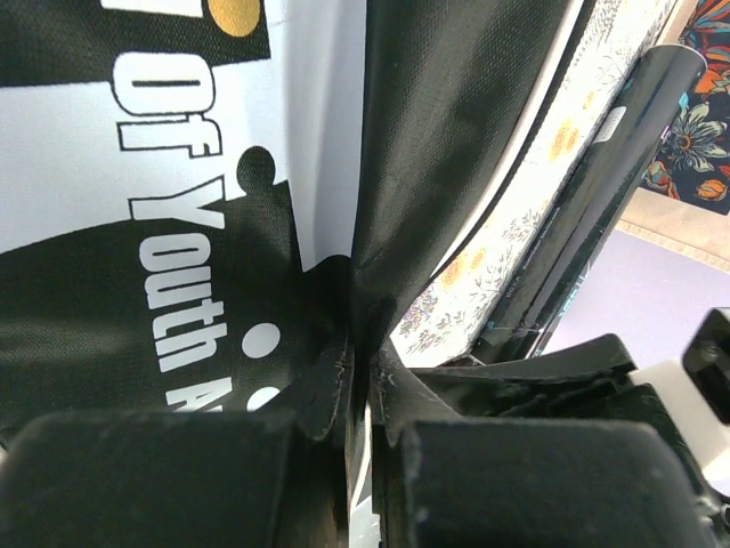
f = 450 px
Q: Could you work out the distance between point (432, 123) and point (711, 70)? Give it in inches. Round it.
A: 21 inches
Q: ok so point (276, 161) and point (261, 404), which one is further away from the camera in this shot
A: point (276, 161)
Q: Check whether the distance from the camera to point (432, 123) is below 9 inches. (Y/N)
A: Y
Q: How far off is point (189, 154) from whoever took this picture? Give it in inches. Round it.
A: 4 inches
